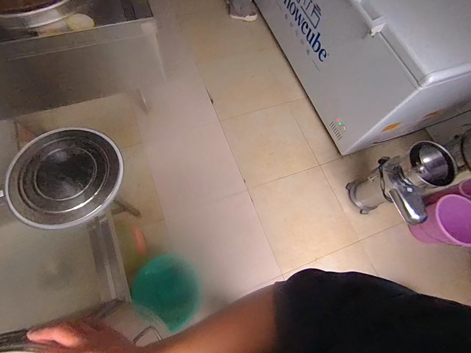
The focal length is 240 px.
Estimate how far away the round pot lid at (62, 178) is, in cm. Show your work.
Edges: (4, 178), (122, 178)
True span ≈ 40.6 cm
Span in pixels = 122 - 4 = 118 px
Depth = focal length * true span / span in pixels = 240 * 40.6 / 118 = 82.6 cm
